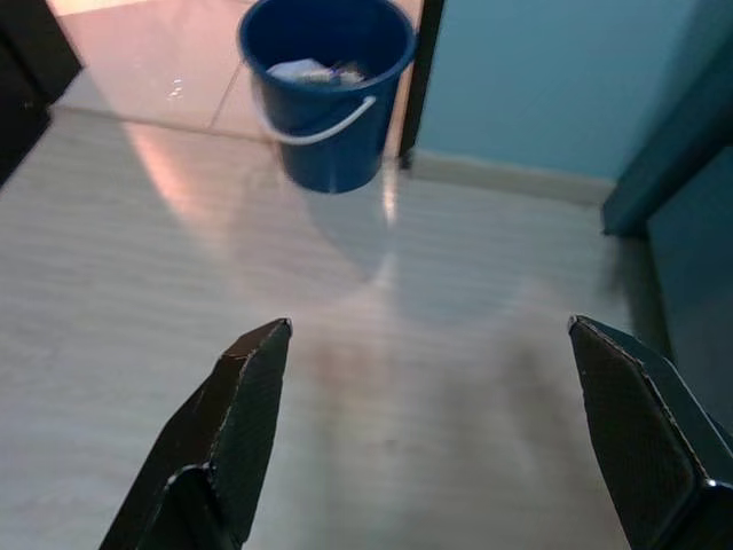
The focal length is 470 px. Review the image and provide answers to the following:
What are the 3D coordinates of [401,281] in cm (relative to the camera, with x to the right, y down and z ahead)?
(5.4, 1.7, 86.0)

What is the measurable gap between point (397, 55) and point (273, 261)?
438mm

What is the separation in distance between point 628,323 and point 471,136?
449mm

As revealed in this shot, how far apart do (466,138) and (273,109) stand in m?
0.365

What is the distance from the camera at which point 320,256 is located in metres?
0.874

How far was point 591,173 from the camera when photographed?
2.985 feet

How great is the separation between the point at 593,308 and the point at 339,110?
57.7 cm

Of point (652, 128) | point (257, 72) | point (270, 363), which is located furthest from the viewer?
point (652, 128)

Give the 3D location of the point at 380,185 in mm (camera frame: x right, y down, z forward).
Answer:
(17, -183, 969)

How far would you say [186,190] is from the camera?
36.03 inches

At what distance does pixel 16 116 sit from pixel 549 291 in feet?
3.541

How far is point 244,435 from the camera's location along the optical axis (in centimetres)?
7.9

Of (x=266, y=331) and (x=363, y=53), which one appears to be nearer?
(x=266, y=331)

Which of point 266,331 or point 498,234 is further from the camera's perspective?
point 498,234

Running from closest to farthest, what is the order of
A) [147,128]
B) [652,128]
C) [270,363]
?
[270,363] → [652,128] → [147,128]

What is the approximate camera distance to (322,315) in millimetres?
820

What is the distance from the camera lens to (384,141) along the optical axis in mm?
902

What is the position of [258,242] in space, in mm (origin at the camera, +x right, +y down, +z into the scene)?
(-217, -57, 875)

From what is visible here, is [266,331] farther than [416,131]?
No

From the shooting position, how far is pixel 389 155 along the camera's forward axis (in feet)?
3.296

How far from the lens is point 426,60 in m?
0.769

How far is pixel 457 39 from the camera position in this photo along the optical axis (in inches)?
28.55

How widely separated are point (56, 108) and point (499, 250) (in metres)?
0.991
